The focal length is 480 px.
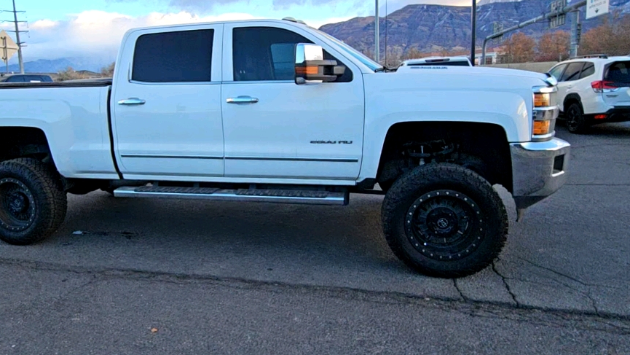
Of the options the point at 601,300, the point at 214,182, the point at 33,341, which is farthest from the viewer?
the point at 214,182

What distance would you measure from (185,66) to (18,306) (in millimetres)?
2337

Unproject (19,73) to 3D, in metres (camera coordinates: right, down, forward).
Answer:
(-10.43, -3.63, 15.59)

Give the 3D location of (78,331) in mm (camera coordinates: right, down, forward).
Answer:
(-1523, 987, 2981)

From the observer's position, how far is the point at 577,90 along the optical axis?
11.6 metres

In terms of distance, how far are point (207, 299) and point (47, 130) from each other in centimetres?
233

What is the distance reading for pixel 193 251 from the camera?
4404 millimetres

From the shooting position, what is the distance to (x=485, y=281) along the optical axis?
12.6 feet

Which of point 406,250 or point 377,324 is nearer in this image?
point 377,324

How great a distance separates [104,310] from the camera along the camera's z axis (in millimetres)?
3255

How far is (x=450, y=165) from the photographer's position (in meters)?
3.86

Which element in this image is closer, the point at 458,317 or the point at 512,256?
the point at 458,317

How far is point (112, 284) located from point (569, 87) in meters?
11.6

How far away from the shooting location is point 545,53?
80.6 meters

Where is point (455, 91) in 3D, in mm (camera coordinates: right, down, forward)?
(1050, -658, 3737)

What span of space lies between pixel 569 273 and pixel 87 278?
12.5 ft

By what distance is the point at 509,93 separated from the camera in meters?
3.71

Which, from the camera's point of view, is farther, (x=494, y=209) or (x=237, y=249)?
(x=237, y=249)

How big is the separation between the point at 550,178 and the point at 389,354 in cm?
195

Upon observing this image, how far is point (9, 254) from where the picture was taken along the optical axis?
4.28 m

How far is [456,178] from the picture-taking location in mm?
3707

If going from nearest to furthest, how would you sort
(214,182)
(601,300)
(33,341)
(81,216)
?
(33,341) < (601,300) < (214,182) < (81,216)

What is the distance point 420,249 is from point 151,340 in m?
2.08
